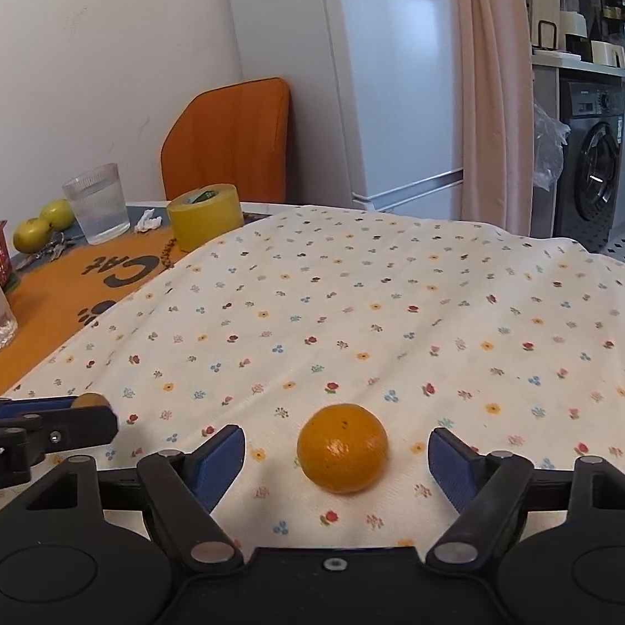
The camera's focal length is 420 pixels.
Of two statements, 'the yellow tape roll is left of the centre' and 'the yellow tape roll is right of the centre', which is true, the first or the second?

the first

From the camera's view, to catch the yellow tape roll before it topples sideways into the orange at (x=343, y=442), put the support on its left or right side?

right

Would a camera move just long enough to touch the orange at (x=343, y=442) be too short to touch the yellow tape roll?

yes

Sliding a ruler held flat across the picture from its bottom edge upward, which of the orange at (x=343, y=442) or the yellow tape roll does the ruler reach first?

the orange

